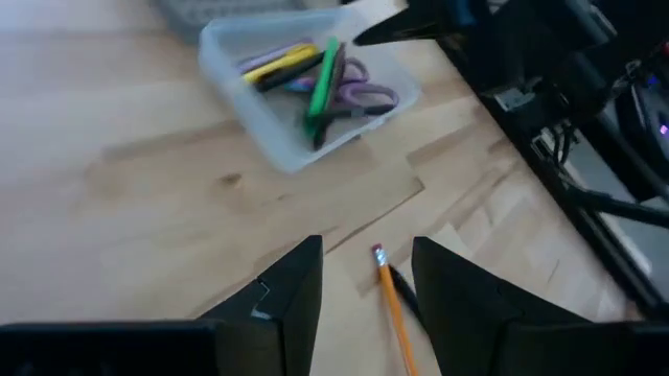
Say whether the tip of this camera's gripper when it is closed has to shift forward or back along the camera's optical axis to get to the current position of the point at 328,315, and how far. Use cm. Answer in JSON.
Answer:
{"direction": "forward", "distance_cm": 13.2}

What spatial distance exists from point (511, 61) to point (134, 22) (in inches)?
10.89

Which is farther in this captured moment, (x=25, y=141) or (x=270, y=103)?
(x=270, y=103)

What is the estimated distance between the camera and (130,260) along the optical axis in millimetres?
191

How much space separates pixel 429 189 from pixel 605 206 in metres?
0.355

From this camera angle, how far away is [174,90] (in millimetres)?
258

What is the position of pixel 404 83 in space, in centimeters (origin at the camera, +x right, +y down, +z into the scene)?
(7.9, -12.9, 39.9)

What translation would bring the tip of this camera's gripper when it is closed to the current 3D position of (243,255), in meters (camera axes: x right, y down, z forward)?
(-0.074, 0.024, 0.119)

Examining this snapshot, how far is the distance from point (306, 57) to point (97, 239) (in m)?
0.240

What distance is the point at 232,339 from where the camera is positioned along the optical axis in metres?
0.039

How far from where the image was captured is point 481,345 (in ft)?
0.214

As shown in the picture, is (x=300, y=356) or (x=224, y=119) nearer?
(x=300, y=356)

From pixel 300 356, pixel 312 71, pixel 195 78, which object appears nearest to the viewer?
pixel 300 356

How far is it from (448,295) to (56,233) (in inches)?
7.97

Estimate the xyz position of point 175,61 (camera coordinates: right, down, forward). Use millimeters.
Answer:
(-130, -105, 270)

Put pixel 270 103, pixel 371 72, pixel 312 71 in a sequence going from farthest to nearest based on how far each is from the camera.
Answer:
pixel 371 72 → pixel 312 71 → pixel 270 103

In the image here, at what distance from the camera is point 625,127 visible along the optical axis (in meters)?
0.795

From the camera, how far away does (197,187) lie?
0.765 feet

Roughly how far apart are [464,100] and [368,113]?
0.798ft

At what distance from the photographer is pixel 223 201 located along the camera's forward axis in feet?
0.783

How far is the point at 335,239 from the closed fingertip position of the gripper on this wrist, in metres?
0.168

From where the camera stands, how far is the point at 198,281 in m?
0.206

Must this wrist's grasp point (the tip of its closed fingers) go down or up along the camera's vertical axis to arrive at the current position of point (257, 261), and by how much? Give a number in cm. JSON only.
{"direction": "down", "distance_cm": 2.9}

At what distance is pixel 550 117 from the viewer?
0.533 m

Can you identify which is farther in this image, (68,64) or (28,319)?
(68,64)

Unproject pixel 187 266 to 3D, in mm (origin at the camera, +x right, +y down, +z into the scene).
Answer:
(-92, 46, 206)
